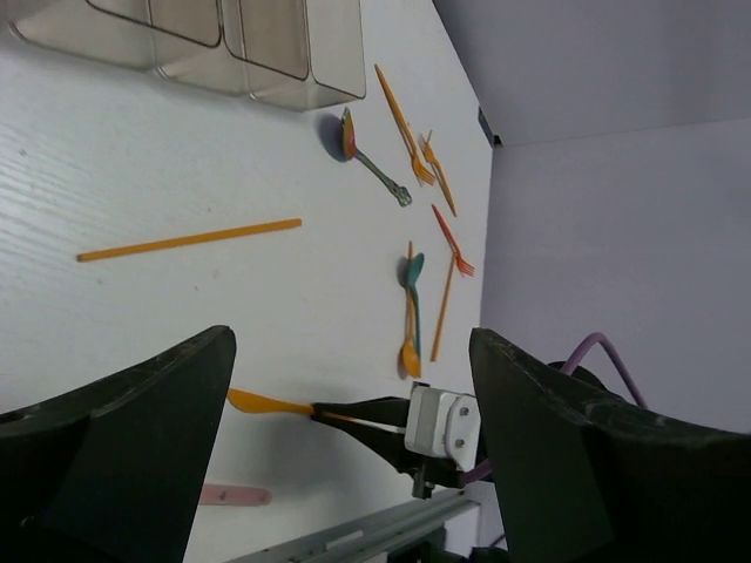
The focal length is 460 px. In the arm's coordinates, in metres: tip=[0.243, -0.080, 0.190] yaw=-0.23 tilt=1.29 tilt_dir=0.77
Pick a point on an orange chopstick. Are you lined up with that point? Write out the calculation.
Orange chopstick: at (266, 228)
Where the gripper would land if it went straight down: (53, 328)
Gap right in the image: about 0.155 m
Gap up in the image: about 0.076 m
Image right, in the arm's axes = (cos(yaw), sin(yaw)) = (cos(-0.23), sin(-0.23)) = (0.974, -0.228)
Image up, in the arm's axes = (-sin(yaw), cos(yaw)) = (0.228, 0.974)
Move = gap right * image right + gap up * image up = 0.155 * (0.974, -0.228) + 0.076 * (0.228, 0.974) = (0.168, 0.039) m
New position = tip + move = (0.243, -0.080) + (0.168, 0.039) = (0.411, -0.041) m
Length of the move = sqrt(0.168^2 + 0.039^2) = 0.172 m
Lined up (within 0.02 m)? 0.172 >= 0.02, so no
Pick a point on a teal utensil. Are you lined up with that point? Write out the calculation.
Teal utensil: at (415, 264)
Where the gripper would land if it went straight down: (53, 328)
Gap right in the image: about 0.414 m
Gap up in the image: about 0.069 m
Image right, in the arm's axes = (cos(yaw), sin(yaw)) = (cos(-0.23), sin(-0.23)) = (0.974, -0.228)
Image up, in the arm's axes = (-sin(yaw), cos(yaw)) = (0.228, 0.974)
Move = gap right * image right + gap up * image up = 0.414 * (0.974, -0.228) + 0.069 * (0.228, 0.974) = (0.419, -0.027) m
New position = tip + move = (0.243, -0.080) + (0.419, -0.027) = (0.662, -0.107) m
Length of the move = sqrt(0.419^2 + (-0.027)^2) = 0.420 m
Lined up (within 0.02 m)? 0.420 >= 0.02, so no
